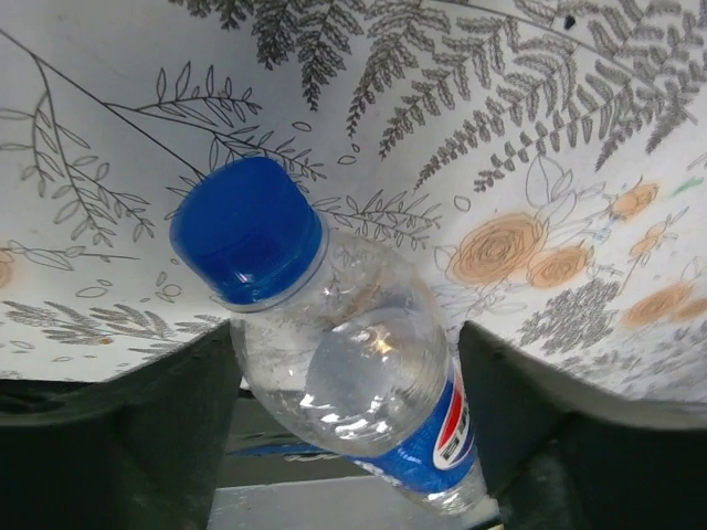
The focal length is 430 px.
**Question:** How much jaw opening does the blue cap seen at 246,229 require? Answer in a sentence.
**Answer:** The estimated width of the blue cap seen at 246,229 is 1.1 in.

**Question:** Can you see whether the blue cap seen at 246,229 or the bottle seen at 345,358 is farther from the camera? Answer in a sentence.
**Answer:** Between the blue cap seen at 246,229 and the bottle seen at 345,358, the more distant from the lens is the bottle.

